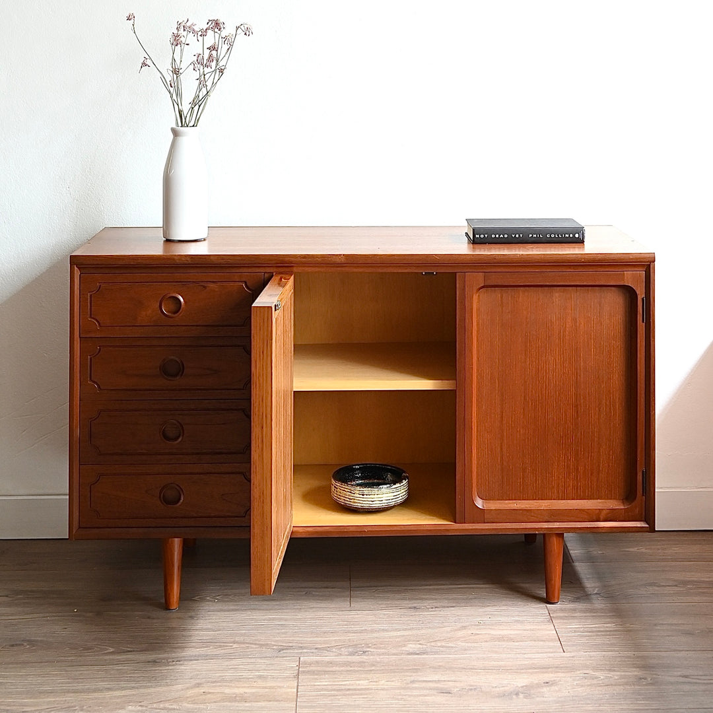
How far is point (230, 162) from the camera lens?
2.24m

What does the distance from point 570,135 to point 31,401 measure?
1.50m

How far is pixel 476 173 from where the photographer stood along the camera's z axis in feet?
7.41

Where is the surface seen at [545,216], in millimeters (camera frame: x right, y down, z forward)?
(470, -347, 2273)

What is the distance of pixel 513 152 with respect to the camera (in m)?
2.25

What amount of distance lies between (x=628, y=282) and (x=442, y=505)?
2.01ft

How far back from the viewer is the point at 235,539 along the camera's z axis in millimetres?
2277

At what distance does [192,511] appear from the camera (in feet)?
6.07

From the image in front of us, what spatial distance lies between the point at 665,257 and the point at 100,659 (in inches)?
63.4

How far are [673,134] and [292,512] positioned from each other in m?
1.31

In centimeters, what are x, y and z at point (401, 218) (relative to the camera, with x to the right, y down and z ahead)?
(11, -34, 227)

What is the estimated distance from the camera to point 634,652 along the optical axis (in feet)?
5.77

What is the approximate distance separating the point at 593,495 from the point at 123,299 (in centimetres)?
103

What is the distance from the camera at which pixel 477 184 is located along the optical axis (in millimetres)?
2264

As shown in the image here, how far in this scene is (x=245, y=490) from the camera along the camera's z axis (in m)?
1.85

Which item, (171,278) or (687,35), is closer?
(171,278)

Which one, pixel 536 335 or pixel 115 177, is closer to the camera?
pixel 536 335

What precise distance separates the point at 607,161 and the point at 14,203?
1460 millimetres

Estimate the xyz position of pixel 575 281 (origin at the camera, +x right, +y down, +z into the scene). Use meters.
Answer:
(0.43, -0.15, 1.82)

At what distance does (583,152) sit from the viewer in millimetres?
2258

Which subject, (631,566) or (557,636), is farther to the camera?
(631,566)
